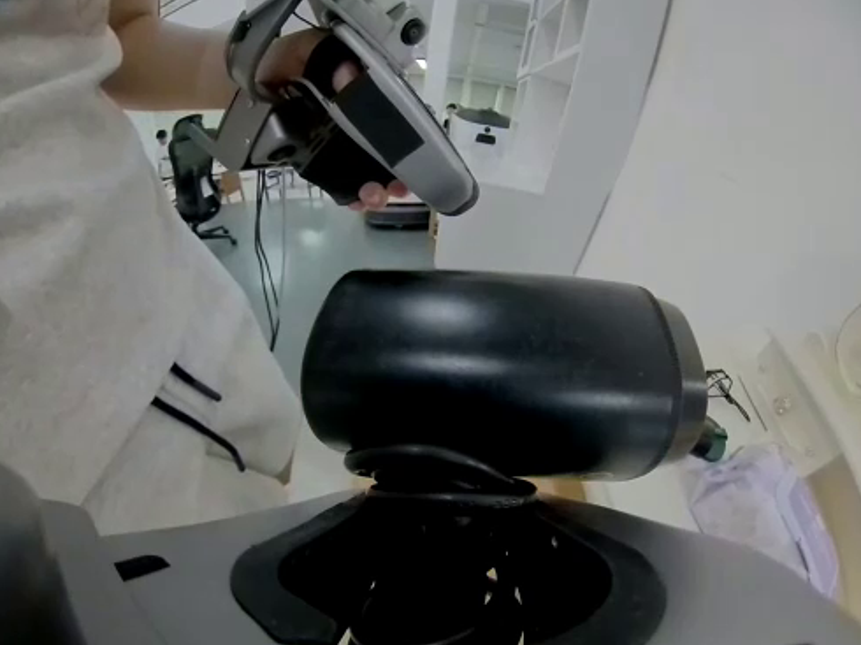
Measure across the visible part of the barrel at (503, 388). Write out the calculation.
Actual size ~ 6.7 cm
Edges: (498, 470), (511, 273)
Size in pixels = sqrt((511 - 498)**2 + (470 - 273)**2) = 197 px
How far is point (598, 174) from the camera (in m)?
0.746
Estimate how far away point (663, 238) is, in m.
0.566
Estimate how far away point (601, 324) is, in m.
0.077
